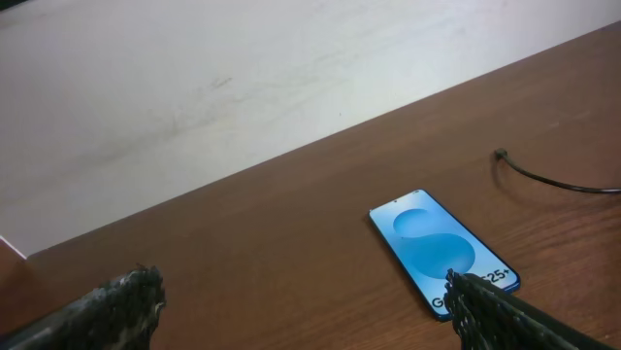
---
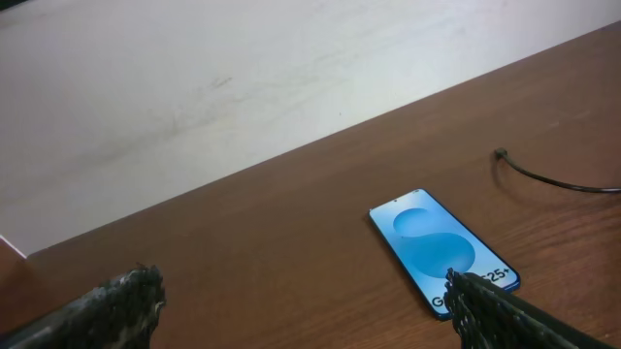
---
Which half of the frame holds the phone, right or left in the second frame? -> right
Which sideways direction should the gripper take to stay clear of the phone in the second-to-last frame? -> left
